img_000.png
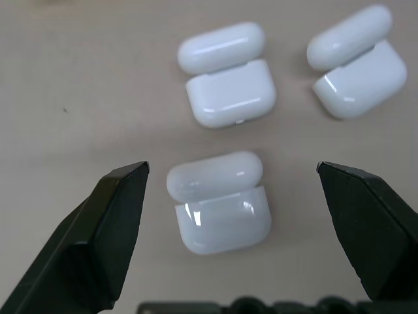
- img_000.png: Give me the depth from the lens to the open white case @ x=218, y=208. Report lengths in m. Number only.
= 0.124
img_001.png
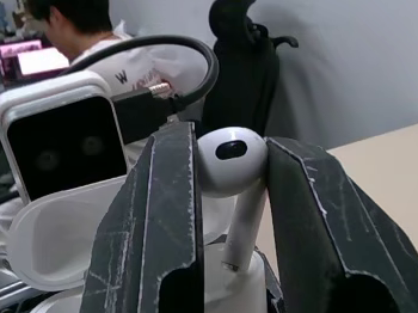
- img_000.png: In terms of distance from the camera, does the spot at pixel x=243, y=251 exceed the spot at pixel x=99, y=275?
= Yep.
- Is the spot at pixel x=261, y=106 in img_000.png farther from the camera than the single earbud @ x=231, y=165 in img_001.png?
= Yep.
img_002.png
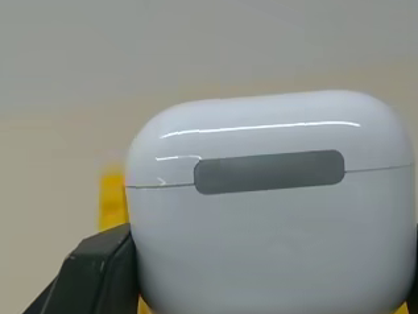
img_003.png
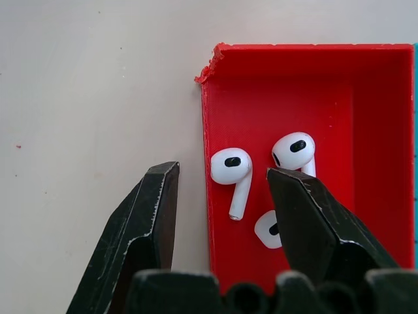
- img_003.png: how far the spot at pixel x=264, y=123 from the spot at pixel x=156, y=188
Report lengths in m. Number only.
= 0.062
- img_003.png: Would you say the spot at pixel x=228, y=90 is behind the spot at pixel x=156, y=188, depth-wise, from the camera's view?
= Yep.
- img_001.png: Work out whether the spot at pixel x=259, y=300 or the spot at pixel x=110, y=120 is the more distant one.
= spot at pixel x=110, y=120
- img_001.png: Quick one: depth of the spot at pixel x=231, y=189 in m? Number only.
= 0.098
